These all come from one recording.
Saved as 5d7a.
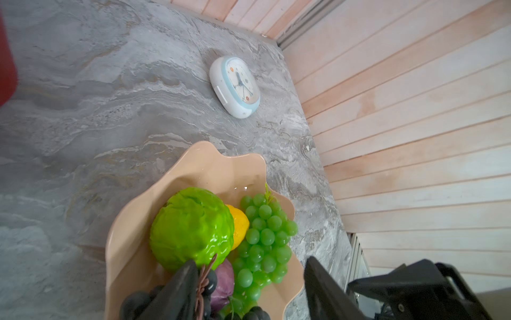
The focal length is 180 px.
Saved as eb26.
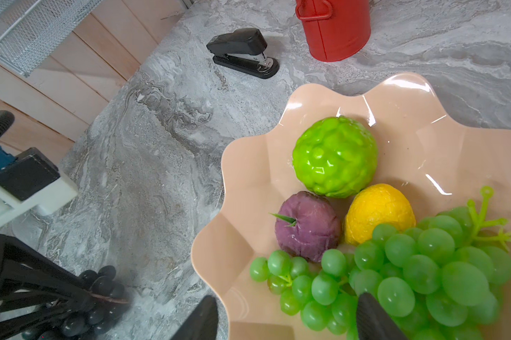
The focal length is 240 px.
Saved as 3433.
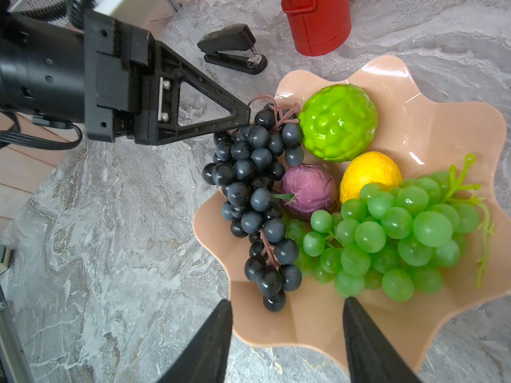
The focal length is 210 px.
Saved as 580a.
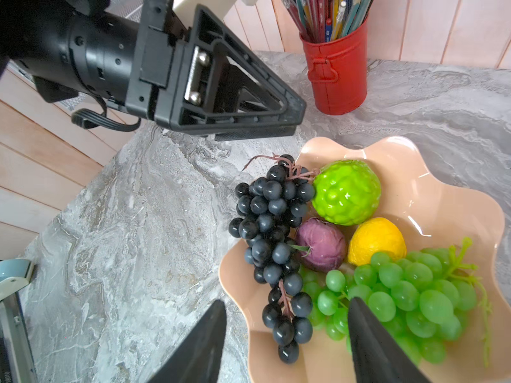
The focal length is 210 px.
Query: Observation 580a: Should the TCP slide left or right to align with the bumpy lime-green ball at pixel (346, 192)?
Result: right
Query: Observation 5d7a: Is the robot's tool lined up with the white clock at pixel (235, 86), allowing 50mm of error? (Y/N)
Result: N
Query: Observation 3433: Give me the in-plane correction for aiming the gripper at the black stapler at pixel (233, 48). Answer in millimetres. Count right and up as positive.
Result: [-79, 120]
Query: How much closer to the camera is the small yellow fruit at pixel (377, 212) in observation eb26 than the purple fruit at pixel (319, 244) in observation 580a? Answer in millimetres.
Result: 40
